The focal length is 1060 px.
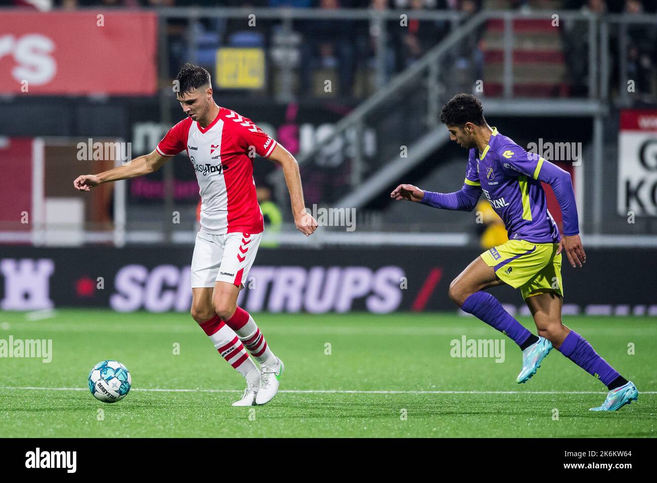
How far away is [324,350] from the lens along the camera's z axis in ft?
36.1

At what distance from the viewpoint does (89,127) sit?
18.1 m

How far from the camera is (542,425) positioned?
21.2 ft

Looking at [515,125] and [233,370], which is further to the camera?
[515,125]

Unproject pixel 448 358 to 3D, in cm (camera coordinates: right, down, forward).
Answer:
(119, 116, 1043)

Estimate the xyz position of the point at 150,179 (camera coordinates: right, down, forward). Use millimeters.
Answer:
(-2946, -1024, 17453)

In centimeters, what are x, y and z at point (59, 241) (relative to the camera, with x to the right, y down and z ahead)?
(-394, 0, 1547)

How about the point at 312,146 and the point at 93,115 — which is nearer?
the point at 312,146

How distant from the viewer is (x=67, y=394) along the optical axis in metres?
7.66

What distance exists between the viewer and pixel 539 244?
720cm

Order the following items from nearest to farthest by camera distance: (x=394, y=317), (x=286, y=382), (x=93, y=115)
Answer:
(x=286, y=382), (x=394, y=317), (x=93, y=115)

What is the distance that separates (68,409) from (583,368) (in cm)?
341

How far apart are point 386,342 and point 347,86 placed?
5822 mm

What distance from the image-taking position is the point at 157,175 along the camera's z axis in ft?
57.0

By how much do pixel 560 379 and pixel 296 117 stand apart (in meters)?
9.50

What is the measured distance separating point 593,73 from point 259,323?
6608mm

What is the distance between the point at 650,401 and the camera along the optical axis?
7.43 meters

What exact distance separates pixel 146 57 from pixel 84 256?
10.8ft

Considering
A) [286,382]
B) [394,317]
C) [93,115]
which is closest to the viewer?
[286,382]

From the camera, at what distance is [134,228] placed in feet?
50.8

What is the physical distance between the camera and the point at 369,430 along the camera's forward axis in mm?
6199

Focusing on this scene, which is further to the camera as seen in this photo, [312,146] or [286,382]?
[312,146]

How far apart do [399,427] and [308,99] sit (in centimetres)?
1136
